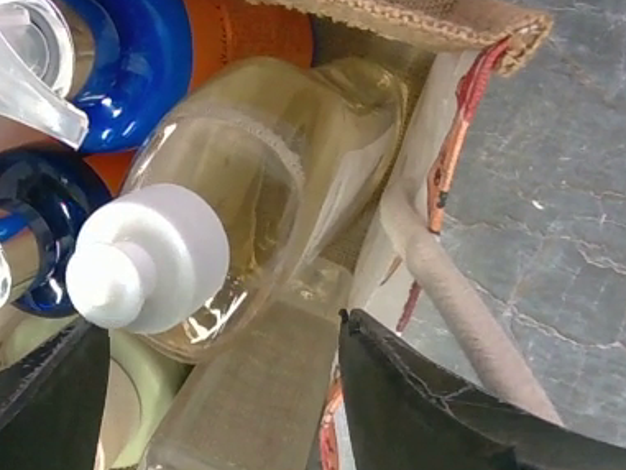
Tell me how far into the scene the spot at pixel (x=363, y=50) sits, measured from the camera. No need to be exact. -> 0.28 m
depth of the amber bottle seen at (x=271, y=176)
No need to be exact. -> 0.15 m
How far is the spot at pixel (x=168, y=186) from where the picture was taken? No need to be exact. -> 0.12 m
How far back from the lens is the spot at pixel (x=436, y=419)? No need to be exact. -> 0.09 m
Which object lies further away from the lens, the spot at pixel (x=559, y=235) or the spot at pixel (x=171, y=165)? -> the spot at pixel (x=559, y=235)
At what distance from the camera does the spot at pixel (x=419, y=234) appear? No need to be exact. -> 0.15 m
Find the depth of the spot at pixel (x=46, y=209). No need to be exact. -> 0.17 m
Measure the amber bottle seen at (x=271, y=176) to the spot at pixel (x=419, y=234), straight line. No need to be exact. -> 0.04 m
